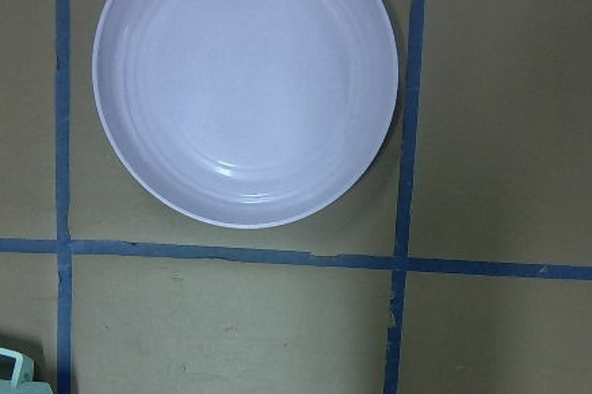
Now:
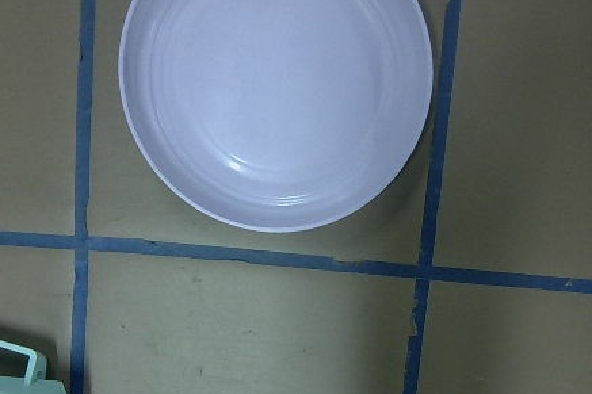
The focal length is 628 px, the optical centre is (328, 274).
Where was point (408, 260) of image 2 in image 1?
[384, 252]
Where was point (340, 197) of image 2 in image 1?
[314, 192]
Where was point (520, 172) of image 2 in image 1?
[491, 162]
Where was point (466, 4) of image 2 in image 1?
[430, 0]
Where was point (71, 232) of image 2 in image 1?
[53, 236]
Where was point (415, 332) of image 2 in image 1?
[393, 323]
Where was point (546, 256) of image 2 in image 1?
[520, 244]
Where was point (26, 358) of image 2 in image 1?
[13, 360]
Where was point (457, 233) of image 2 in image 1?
[431, 224]
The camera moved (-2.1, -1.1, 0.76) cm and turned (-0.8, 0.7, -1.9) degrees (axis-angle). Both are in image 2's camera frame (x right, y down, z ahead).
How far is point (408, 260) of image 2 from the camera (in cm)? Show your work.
In image 1: (384, 252)
Lens distortion: small
Without the rotation = (384, 252) rotated by (0.8, -0.7, 1.9) degrees = (377, 245)
Shift in x = 377 - 408 = -31 px
Pixels from centre = 377 - 328 = 49 px
Depth = (focal length × move right - pixels from centre × move ahead) / shift = (628 × (-2.1) - 49 × 0.76) / (-31) = (-1318.8 - 37.24) / (-31) = -1356.04 / (-31) = 43.7 cm
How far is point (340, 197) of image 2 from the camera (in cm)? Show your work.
In image 1: (314, 192)
Lens distortion: small
Without the rotation = (314, 192) rotated by (0.8, -0.7, 1.9) degrees = (309, 182)
Shift in x = 309 - 340 = -31 px
Pixels from centre = 309 - 328 = -19 px
Depth = (focal length × move right - pixels from centre × move ahead) / shift = (628 × (-2.1) - (-19) × 0.76) / (-31) = (-1318.8 - (-14.44)) / (-31) = -1304.36 / (-31) = 42.1 cm
